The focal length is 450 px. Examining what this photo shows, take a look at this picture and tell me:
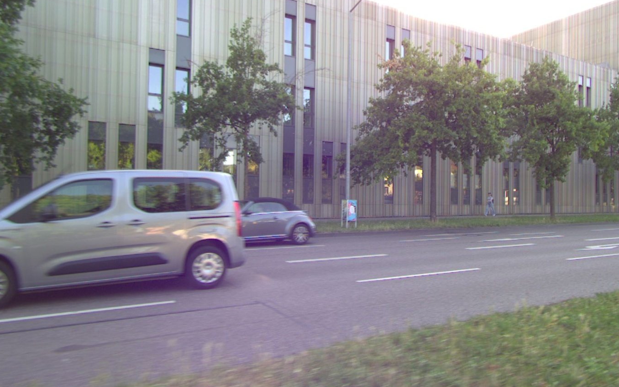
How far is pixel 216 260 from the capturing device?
23.0 ft

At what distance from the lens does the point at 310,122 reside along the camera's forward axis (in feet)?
89.5

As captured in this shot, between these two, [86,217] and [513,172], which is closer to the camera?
[86,217]

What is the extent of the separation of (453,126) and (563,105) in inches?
341

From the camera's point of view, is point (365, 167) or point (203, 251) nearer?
point (203, 251)

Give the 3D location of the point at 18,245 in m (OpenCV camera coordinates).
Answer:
(-3.67, 0.63, 5.77)

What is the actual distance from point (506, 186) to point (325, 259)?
30080mm

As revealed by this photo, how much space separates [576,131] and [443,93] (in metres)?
10.3

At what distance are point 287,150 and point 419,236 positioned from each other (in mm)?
12123

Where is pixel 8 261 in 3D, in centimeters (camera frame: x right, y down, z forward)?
(-378, 82, 577)

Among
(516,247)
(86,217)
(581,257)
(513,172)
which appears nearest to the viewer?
(86,217)

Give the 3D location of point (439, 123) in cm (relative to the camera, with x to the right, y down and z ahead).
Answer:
(594, -308, 2039)

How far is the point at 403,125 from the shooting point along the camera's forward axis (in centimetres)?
2060

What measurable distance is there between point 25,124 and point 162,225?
12.8 metres

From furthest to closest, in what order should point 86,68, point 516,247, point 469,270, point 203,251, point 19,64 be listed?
point 86,68
point 19,64
point 516,247
point 469,270
point 203,251

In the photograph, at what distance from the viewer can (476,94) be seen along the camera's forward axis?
19909mm

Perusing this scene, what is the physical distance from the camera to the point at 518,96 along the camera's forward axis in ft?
90.9

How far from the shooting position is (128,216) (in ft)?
21.1

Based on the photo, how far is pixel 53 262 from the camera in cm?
599

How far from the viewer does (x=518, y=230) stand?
19.0m

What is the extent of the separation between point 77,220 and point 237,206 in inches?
89.6

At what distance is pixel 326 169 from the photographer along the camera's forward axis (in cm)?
2774

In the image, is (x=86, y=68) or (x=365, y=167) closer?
(x=86, y=68)
